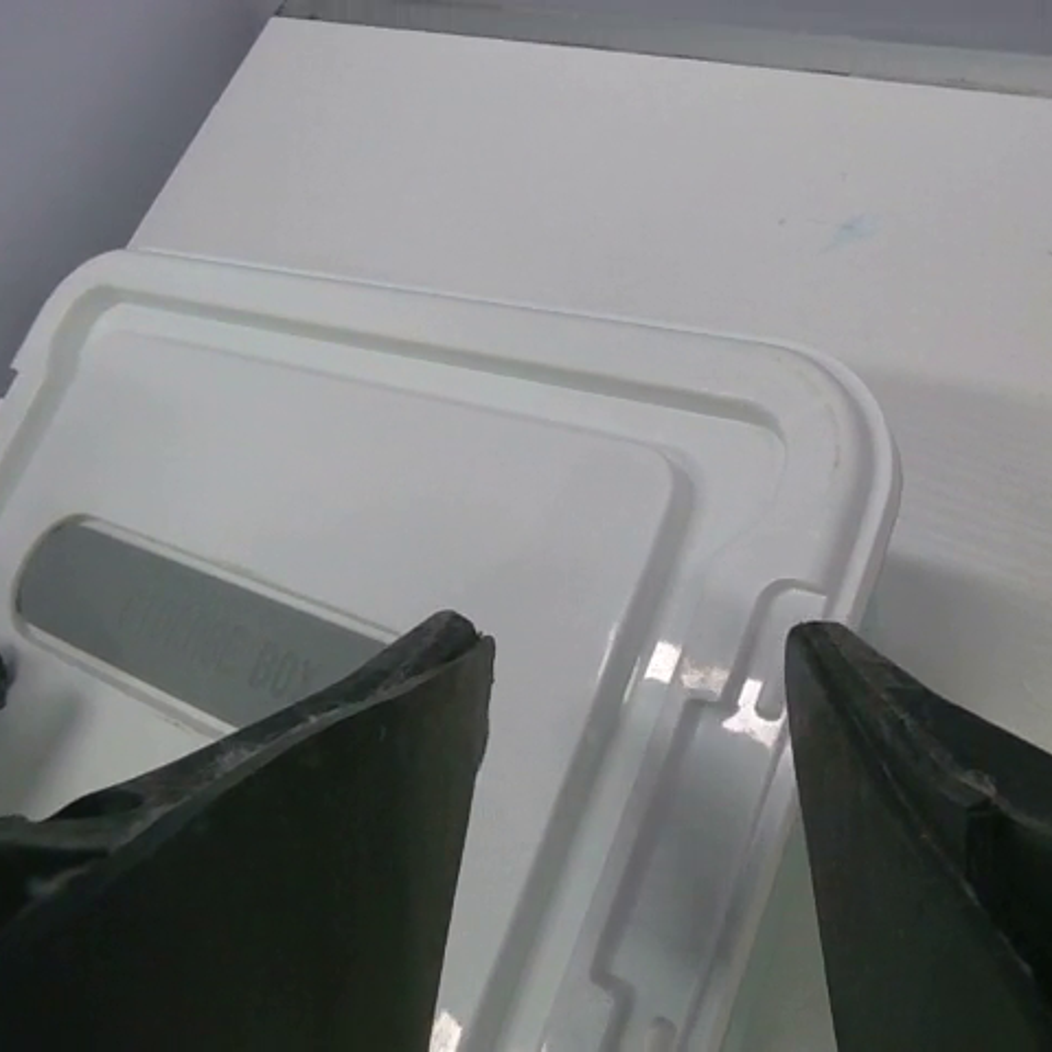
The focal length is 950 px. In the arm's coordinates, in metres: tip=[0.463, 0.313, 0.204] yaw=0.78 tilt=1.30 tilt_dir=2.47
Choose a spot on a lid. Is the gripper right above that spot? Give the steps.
Lid: at (296, 459)
Spot straight below the gripper: (703, 687)
Error right in the picture ≈ -0.111 m
Error up in the picture ≈ 0.069 m
Picture right, in the arm's axes = (cos(yaw), sin(yaw)) = (cos(0.78), sin(0.78)) = (0.711, 0.703)
Picture up, in the arm's axes = (-sin(yaw), cos(yaw)) = (-0.703, 0.711)
Move = error right × picture right + error up × picture up = -0.111 × (0.711, 0.703) + 0.069 × (-0.703, 0.711) = (-0.127, -0.029) m
New position = tip + move = (0.463, 0.313) + (-0.127, -0.029) = (0.336, 0.284) m
Distance to move = √((-0.127)² + (-0.029)²) = 0.130 m
Lined up (within 0.02 m)? 0.130 ≥ 0.02, so no
